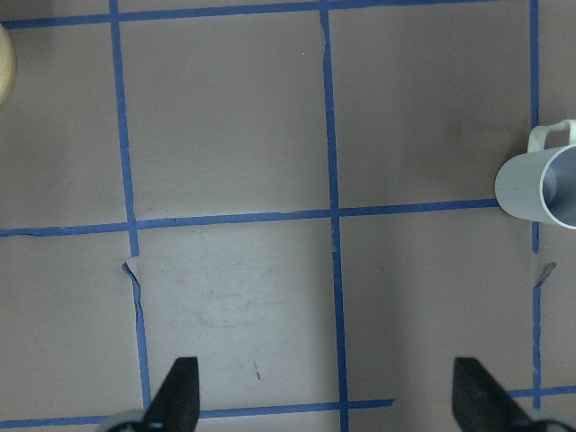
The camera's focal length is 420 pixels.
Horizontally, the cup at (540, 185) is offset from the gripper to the right.
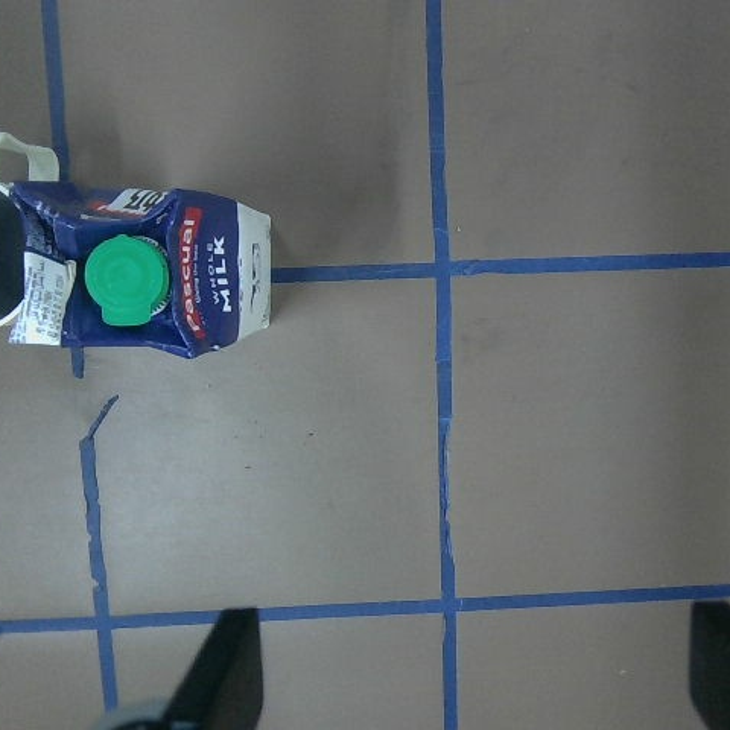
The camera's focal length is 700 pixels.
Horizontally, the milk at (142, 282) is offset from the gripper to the left.
